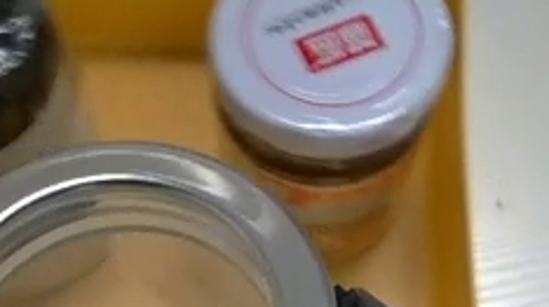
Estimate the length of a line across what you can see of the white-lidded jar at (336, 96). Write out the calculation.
Actual span ≈ 5.6 cm
Edge pixels: (209, 45), (420, 130)
Span in the image = √((420 − 209)² + (130 − 45)²) = 227 px
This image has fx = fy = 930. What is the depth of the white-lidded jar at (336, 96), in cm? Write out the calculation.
Depth = focal length × actual span ÷ span in the image = 930 × 5.6 ÷ 227 = 22.9 cm
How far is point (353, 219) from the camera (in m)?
0.262
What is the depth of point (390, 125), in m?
0.219
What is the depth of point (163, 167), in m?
0.146
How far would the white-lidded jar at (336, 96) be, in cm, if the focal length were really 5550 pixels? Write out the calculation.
Depth = focal length × actual span ÷ span in the image = 5550 × 5.6 ÷ 227 = 136.9 cm
